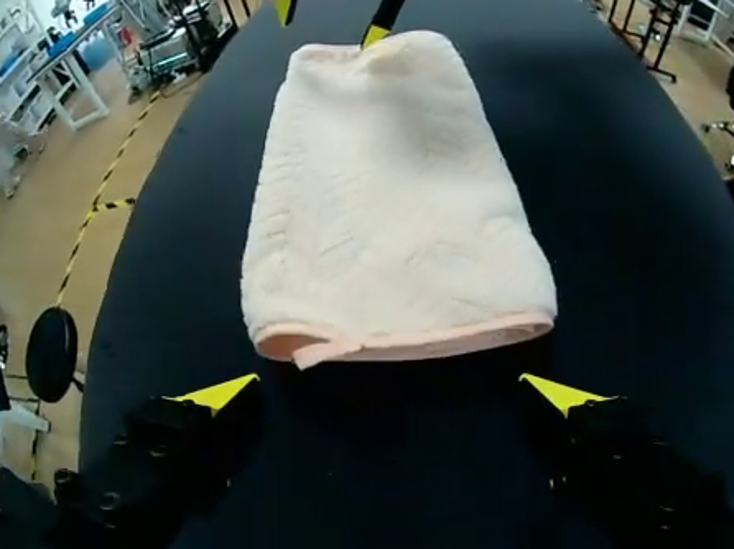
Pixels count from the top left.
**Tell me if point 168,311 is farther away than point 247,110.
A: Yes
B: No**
B

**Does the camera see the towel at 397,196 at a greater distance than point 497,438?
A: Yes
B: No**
A

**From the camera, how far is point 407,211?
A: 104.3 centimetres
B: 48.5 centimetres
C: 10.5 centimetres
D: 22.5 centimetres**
D

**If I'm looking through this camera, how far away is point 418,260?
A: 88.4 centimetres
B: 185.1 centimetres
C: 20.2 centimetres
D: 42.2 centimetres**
C

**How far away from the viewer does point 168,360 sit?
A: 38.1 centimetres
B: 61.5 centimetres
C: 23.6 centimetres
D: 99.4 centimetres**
C

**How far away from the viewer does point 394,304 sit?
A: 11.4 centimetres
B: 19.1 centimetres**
B

